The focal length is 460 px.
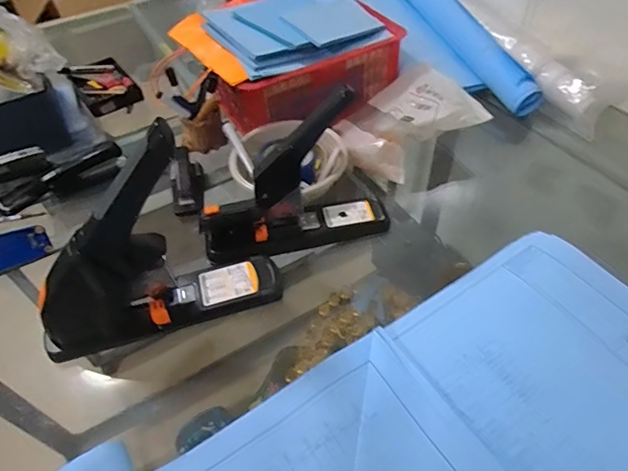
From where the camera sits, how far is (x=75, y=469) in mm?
470

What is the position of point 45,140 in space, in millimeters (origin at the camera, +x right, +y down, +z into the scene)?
(-578, -204, 985)

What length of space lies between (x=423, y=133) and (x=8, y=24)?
969 millimetres

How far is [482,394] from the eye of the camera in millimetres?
538

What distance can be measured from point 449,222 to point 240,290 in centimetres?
102.0

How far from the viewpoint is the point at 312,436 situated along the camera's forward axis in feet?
1.67

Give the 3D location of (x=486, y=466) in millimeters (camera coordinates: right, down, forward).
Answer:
(184, 246, 488)

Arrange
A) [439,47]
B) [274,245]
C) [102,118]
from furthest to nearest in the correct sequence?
[102,118] > [439,47] > [274,245]

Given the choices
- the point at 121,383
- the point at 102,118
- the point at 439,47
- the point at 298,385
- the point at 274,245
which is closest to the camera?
the point at 298,385

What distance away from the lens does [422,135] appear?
86.9 centimetres

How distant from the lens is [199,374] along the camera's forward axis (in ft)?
4.54

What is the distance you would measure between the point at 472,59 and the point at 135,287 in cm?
84.1

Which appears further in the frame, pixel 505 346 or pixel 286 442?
pixel 505 346

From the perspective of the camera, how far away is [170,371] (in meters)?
1.67

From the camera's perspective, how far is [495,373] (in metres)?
0.55

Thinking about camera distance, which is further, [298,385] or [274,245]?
[274,245]

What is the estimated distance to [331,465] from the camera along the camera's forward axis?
489 mm

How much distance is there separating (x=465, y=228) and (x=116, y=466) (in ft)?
4.18

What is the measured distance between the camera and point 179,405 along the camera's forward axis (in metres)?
1.35

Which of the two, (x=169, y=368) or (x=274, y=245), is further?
(x=169, y=368)

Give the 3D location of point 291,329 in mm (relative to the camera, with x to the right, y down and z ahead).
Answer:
(-71, 296, 1442)

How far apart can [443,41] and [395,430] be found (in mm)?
887

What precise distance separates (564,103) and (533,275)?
0.42 m
